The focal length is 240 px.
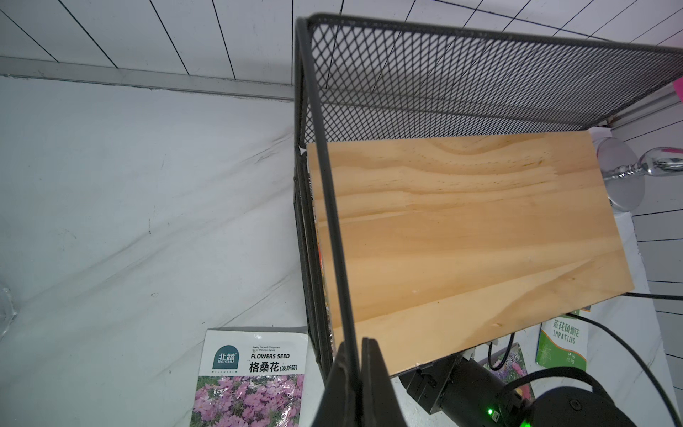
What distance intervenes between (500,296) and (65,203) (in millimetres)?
428

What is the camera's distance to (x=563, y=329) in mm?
406

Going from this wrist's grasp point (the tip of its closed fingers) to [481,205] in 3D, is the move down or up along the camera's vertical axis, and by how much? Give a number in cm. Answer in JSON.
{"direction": "up", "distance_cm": 5.6}

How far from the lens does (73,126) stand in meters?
0.27

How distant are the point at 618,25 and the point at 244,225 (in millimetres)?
551

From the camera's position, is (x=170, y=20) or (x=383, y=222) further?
(x=170, y=20)

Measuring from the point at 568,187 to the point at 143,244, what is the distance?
0.43m

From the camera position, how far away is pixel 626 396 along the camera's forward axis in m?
0.42

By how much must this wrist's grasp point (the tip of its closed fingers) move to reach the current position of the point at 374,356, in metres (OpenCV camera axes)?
(0.008, -0.013, -0.028)

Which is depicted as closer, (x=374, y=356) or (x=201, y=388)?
(x=374, y=356)

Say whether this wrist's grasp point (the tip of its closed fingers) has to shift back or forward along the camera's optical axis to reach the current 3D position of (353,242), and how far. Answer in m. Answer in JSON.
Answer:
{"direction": "forward", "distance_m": 0.062}

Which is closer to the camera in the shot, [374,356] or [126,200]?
[374,356]

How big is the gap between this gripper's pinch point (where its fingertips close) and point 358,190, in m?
0.10

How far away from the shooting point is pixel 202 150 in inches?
11.79

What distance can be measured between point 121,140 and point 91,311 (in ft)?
0.58

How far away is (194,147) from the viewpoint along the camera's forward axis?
0.30 m

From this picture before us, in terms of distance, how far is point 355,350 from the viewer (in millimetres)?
67

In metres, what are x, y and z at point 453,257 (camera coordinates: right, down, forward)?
(0.079, 0.031, 0.176)

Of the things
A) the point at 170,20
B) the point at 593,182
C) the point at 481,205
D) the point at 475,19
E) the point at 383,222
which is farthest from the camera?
the point at 475,19

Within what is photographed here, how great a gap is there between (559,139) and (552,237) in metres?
0.09

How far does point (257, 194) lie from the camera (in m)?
0.31

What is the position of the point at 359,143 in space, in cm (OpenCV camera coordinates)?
(1.0, -4.6, 17.1)

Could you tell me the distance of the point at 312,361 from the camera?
0.955 ft

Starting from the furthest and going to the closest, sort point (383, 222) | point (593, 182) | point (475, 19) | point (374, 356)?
1. point (475, 19)
2. point (593, 182)
3. point (383, 222)
4. point (374, 356)

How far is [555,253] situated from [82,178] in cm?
47.5

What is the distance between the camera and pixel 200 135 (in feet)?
0.99

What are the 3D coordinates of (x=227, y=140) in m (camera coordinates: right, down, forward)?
(-0.154, -0.087, 0.310)
